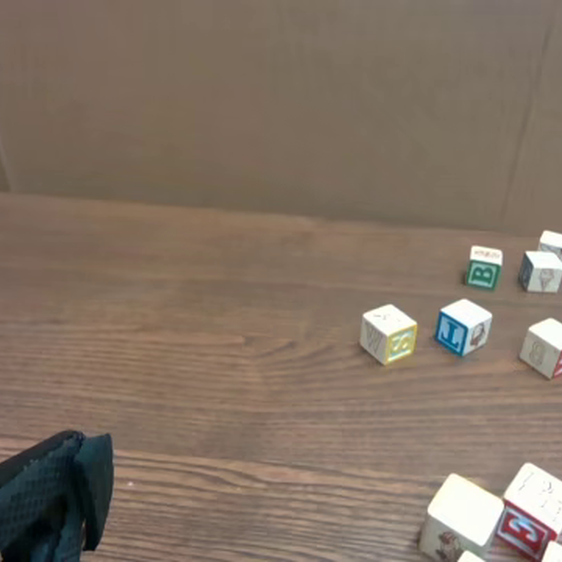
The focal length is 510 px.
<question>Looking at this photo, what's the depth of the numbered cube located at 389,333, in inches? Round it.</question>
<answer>15 inches</answer>
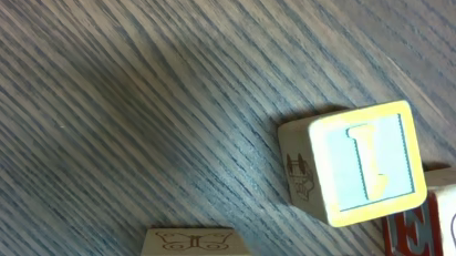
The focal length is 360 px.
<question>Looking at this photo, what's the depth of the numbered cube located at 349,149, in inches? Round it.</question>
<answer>4 inches</answer>
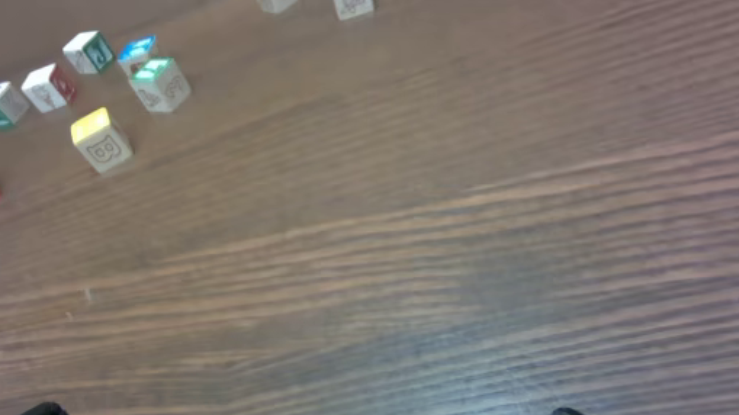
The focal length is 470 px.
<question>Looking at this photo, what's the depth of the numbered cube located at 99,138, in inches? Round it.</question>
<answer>13 inches</answer>
